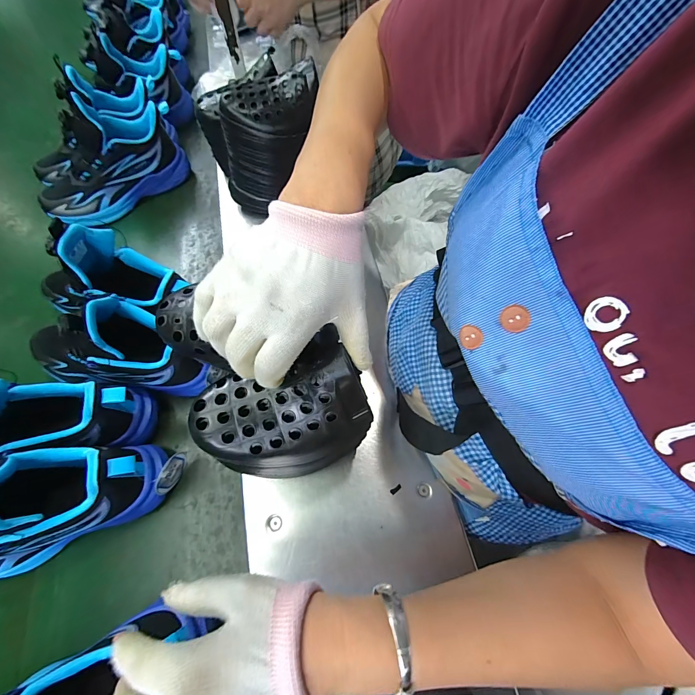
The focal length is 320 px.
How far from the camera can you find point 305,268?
195 mm

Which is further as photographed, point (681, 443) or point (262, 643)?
point (262, 643)

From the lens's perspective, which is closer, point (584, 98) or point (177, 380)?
point (584, 98)

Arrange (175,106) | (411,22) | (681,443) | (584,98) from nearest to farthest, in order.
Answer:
(681,443) < (584,98) < (411,22) < (175,106)

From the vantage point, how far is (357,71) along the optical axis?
0.250 metres

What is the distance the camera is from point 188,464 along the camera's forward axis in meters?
0.401

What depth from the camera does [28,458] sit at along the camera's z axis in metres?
0.306

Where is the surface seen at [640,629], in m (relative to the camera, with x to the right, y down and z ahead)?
(0.171, 0.165, 0.185)

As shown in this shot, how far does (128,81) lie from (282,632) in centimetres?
88.5

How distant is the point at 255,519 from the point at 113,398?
7.97 inches

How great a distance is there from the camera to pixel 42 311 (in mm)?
483

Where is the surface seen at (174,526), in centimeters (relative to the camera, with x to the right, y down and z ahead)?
(-20.5, 21.3, 37.6)

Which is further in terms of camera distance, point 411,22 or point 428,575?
point 428,575

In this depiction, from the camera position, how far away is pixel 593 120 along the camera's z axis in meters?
0.150

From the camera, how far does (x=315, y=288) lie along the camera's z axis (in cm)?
19.8

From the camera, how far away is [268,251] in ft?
0.646

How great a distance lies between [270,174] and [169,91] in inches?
15.73

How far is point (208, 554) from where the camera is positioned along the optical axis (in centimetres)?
36.0

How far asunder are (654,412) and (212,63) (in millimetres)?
938

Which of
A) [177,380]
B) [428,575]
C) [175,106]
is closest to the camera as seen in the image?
[428,575]

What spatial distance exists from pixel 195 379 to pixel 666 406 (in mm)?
428

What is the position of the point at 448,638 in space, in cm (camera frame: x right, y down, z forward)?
(6.2, 17.8, 19.3)

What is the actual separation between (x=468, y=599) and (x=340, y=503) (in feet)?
0.570
